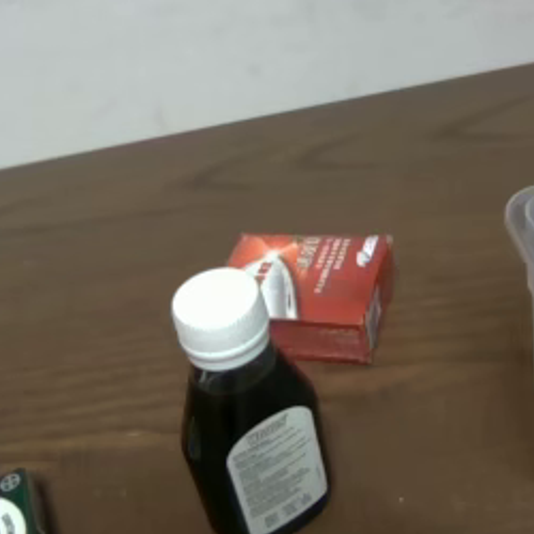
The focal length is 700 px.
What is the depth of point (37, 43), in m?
0.555
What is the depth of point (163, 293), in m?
0.418
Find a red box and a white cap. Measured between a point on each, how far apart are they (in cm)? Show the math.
Red box: pixel (323, 274), depth ~ 35.1 cm
White cap: pixel (218, 302), depth ~ 22.2 cm
Gap across the image ~ 3.7 cm
Depth gap = 35.1 - 22.2 = 12.9 cm
Straight-line distance = sqrt(gap across the image**2 + depth gap**2) = sqrt(3.7**2 + 12.9**2) = 13.4 cm
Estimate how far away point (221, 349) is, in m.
0.219
